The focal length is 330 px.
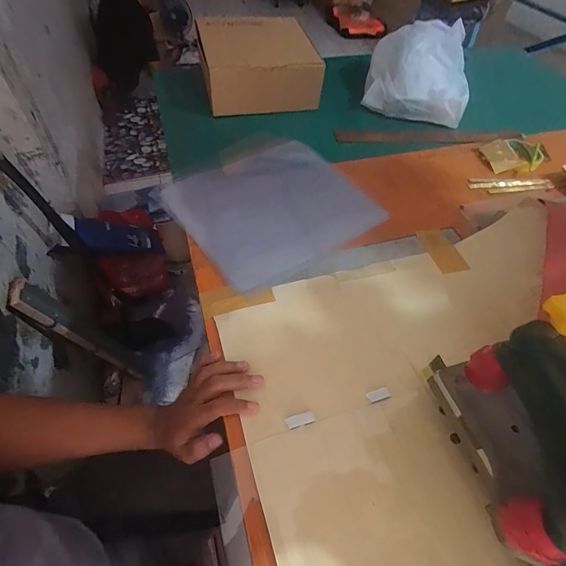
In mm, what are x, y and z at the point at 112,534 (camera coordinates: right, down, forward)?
(-221, 326, 431)

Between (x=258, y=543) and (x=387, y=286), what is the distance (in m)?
0.35

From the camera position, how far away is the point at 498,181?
0.67m

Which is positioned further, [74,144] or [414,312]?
[74,144]

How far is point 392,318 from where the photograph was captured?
47.1 centimetres

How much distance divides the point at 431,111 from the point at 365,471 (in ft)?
2.58

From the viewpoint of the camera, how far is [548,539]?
222 millimetres

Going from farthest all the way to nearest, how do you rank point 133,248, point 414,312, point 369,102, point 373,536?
1. point 133,248
2. point 369,102
3. point 414,312
4. point 373,536

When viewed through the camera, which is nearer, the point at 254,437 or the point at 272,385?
the point at 254,437

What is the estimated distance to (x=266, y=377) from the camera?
0.41m

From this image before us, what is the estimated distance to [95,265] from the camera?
3.530 feet

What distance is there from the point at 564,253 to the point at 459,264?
131 mm

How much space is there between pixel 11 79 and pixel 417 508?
127.9 centimetres

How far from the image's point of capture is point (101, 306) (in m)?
1.12

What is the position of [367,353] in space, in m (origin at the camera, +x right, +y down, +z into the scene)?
(0.111, 0.093, 0.436)

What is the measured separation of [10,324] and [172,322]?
2.090 feet

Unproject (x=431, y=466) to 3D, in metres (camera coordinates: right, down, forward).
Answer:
(0.163, 0.202, 0.365)

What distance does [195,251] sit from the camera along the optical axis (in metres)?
0.52

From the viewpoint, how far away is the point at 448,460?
0.37 meters

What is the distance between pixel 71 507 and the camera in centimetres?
44.7

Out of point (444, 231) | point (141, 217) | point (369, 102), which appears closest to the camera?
point (444, 231)

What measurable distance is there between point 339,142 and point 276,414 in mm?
592

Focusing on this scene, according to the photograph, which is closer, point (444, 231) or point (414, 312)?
point (414, 312)
